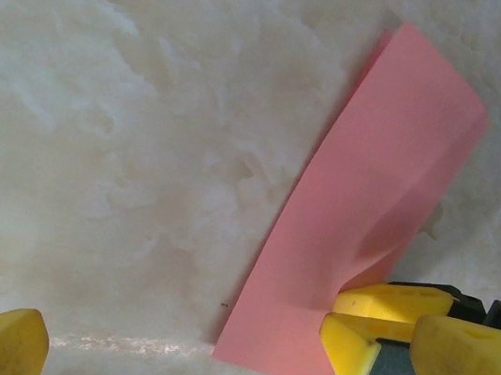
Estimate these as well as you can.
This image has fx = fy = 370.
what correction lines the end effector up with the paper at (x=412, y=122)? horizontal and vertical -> right: 11.1 cm, up: 1.6 cm
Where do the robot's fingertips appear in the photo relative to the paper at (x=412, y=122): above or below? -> below
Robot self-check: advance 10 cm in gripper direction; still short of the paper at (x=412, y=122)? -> yes
